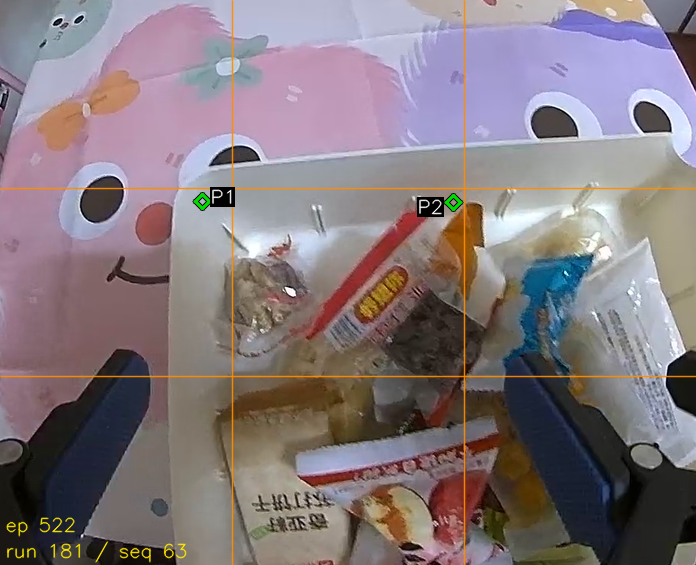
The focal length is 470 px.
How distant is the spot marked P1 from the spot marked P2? Approximately 0.149m.
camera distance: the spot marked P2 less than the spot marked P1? No.
